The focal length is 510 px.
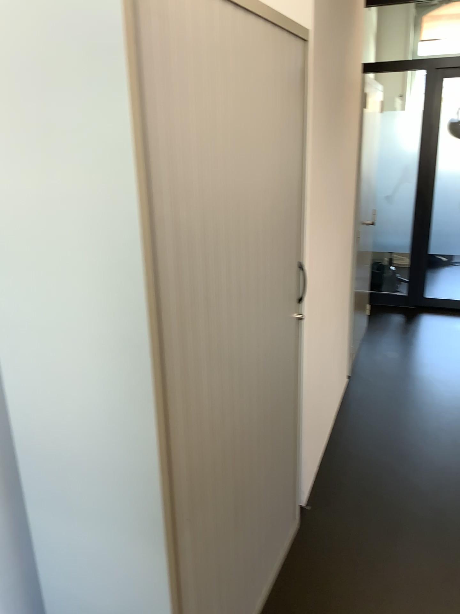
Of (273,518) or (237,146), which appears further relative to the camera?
(273,518)

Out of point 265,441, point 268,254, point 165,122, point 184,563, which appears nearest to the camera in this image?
point 165,122

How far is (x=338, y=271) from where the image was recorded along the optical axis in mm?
2756

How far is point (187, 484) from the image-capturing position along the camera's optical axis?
1.18m

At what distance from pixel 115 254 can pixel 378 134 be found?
4.15 metres

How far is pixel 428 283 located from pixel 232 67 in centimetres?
415

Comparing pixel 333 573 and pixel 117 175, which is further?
pixel 333 573

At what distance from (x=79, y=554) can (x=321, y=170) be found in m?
1.64

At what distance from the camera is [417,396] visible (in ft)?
10.6

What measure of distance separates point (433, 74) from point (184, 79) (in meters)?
3.99

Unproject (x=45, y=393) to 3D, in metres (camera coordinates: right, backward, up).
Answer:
(-0.40, -1.11, -0.20)

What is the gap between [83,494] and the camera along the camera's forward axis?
1.16 m

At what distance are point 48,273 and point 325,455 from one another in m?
2.02

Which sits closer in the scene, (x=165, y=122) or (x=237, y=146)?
(x=165, y=122)

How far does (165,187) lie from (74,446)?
1.96 ft

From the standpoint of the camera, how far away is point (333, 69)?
7.13 ft

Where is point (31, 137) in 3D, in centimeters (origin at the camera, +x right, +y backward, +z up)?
(-36, -92, 30)

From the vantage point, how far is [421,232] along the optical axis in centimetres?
463

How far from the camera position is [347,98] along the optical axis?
8.58 ft

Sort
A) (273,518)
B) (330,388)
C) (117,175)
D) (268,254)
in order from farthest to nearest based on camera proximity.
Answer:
1. (330,388)
2. (273,518)
3. (268,254)
4. (117,175)

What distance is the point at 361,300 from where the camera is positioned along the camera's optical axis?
4.47 m

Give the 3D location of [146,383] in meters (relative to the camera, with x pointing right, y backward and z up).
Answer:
(-0.16, -1.00, -0.16)

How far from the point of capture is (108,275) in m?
0.94
